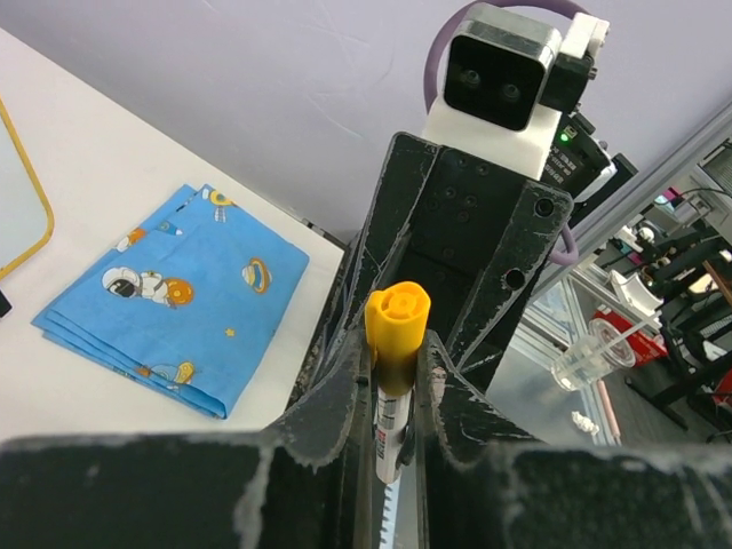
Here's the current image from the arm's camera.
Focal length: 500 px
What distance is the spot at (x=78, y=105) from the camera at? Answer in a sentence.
In camera coordinates, the spot at (x=78, y=105) has a depth of 64.4 centimeters.
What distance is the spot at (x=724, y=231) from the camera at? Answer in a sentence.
In camera coordinates, the spot at (x=724, y=231) has a depth of 86.6 centimeters.
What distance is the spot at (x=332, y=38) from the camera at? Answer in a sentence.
In camera coordinates, the spot at (x=332, y=38) has a depth of 66.8 centimeters.
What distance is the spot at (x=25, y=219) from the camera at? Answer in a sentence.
In camera coordinates, the spot at (x=25, y=219) has a depth of 43.7 centimeters.
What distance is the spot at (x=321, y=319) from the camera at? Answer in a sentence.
In camera coordinates, the spot at (x=321, y=319) has a depth of 64.4 centimeters.
